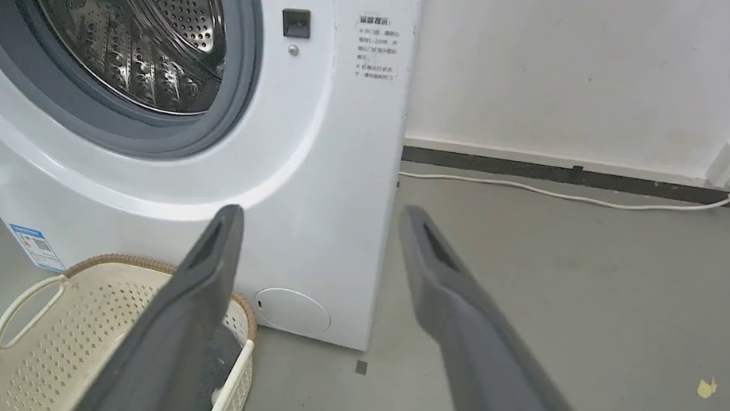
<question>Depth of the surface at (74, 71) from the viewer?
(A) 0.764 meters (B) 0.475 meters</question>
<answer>(B) 0.475 meters</answer>
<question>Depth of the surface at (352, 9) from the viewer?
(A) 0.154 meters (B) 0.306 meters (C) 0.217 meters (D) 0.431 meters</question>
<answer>(B) 0.306 meters</answer>
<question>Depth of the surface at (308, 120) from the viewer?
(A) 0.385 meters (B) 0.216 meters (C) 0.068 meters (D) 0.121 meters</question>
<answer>(A) 0.385 meters</answer>
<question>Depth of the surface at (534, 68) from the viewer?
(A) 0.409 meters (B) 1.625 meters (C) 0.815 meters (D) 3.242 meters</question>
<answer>(C) 0.815 meters</answer>
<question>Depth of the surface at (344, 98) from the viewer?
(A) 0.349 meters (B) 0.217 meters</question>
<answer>(A) 0.349 meters</answer>
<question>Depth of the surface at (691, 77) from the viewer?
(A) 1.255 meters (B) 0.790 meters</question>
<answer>(B) 0.790 meters</answer>
